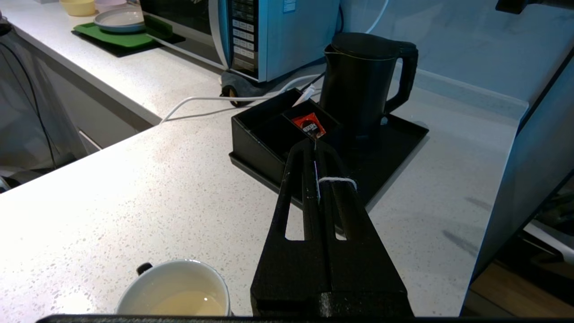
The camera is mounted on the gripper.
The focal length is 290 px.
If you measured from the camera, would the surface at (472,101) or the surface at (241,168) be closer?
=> surface at (241,168)
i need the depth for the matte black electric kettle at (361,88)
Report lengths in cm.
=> 49.2
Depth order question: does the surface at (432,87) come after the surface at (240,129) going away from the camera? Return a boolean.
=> True
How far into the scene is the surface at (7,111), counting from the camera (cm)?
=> 129.1
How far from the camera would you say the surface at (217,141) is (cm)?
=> 56.8
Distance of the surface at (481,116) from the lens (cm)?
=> 70.3
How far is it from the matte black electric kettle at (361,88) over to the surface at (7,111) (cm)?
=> 159.8
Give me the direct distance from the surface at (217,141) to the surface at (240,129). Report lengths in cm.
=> 12.6
